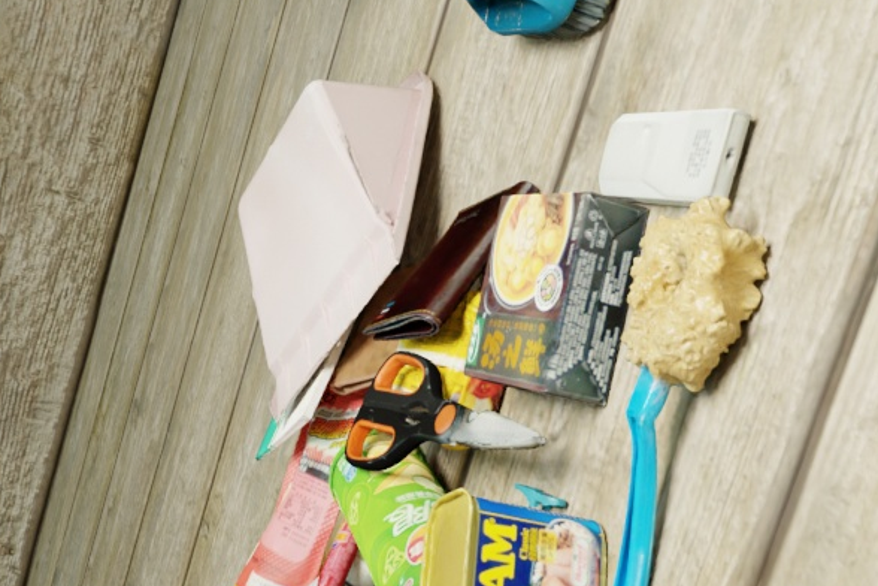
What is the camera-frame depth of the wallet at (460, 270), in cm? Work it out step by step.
Opposite edges: (522, 181), (393, 340)
Actual span across the view: about 13.6 cm
Apparent span = sqrt((522 - 393)^2 + (340 - 181)^2) = 205 px
Focal length: about 1370 px
Depth = focal length * actual span / apparent span = 1370 * 13.6 / 205 = 90.9 cm
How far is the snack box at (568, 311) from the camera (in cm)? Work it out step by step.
Opposite edges: (579, 192), (535, 392)
Actual span across the view: about 12.0 cm
Apparent span = sqrt((579 - 535)^2 + (392 - 192)^2) = 205 px
Depth = focal length * actual span / apparent span = 1370 * 12.0 / 205 = 80.2 cm
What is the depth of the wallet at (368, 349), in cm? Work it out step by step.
Opposite edges: (415, 264), (341, 394)
Actual span across the view: about 11.4 cm
Apparent span = sqrt((415 - 341)^2 + (394 - 264)^2) = 150 px
Depth = focal length * actual span / apparent span = 1370 * 11.4 / 150 = 104.1 cm
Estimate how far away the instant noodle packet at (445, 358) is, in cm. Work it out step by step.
Opposite edges: (443, 327), (500, 408)
Actual span across the view: about 6.7 cm
Apparent span = sqrt((500 - 443)^2 + (408 - 327)^2) = 99 px
Depth = focal length * actual span / apparent span = 1370 * 6.7 / 99 = 92.7 cm
